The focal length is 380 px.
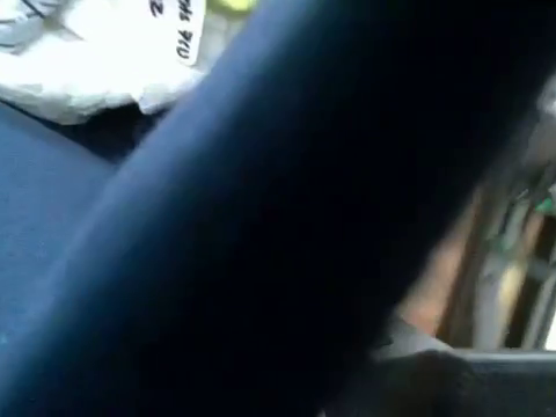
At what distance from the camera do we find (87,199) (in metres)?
0.232

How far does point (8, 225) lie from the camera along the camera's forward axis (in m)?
0.225

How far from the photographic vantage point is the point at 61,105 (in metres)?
0.224

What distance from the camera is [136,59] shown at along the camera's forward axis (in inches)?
9.24

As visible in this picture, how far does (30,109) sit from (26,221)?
6.8 centimetres

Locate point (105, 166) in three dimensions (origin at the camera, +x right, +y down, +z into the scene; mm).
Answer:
(-107, -26, 233)

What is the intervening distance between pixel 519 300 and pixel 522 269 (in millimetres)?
22

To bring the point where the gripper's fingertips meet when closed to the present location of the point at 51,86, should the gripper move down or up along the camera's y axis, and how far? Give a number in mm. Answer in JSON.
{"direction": "up", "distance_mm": 93}

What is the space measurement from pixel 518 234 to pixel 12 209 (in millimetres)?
336

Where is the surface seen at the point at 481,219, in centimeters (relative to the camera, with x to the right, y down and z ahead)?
(14.4, 0.8, 26.6)

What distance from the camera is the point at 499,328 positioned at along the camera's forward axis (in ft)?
0.869

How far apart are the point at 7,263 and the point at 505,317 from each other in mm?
331

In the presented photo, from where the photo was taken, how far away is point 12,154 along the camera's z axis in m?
0.225

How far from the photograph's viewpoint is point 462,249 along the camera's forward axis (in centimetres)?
27.1

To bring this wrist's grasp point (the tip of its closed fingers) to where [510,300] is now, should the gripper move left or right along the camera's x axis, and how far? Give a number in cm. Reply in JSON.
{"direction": "right", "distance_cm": 15.5}

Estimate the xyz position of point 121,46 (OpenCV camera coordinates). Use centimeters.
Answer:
(-9.8, -10.1, 23.3)

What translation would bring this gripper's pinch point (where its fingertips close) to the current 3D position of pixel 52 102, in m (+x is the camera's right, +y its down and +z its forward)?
(-0.145, -0.082, 0.114)

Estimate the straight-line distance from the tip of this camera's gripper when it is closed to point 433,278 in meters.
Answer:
0.196

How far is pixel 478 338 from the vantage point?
0.869ft

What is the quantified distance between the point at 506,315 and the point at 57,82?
1.105 feet

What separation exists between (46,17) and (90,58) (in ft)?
0.108

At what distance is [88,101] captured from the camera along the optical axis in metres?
0.225
